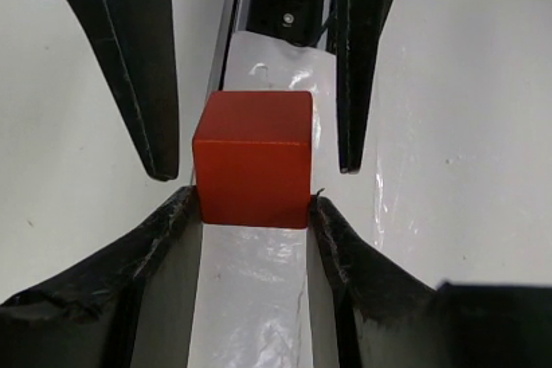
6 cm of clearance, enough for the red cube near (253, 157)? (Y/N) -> Y
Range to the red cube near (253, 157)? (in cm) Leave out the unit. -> 13.5
